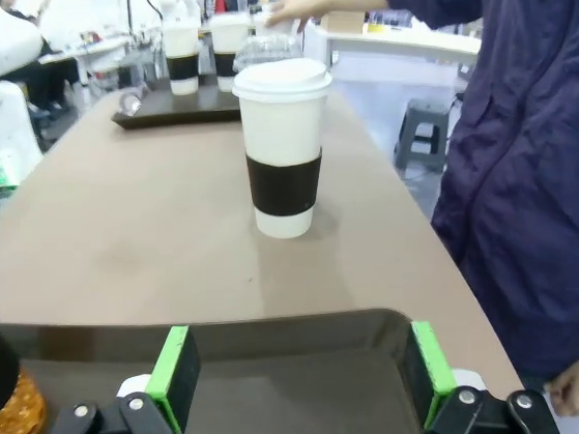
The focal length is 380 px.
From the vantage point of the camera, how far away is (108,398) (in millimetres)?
232

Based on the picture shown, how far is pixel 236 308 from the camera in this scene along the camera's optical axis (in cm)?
31.3

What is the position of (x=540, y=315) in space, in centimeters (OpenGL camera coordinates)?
(28.1, -11.0, -34.6)

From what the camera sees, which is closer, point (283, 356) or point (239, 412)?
point (239, 412)

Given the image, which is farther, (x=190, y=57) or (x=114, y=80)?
(x=114, y=80)

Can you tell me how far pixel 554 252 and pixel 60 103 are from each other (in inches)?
136.02

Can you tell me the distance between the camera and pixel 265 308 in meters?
0.314

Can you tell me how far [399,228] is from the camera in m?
0.407

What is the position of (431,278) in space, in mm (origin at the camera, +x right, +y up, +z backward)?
(136, -59, -340)

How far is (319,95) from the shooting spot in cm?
30.6

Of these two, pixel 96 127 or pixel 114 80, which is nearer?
pixel 96 127

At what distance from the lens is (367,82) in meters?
4.329

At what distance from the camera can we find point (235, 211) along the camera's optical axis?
432 mm

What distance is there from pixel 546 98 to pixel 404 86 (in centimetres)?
433.2

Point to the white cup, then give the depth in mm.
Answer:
(283,145), 325 mm

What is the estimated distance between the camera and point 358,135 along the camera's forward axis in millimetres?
619

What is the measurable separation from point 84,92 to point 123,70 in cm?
31.6

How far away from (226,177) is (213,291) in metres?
0.208
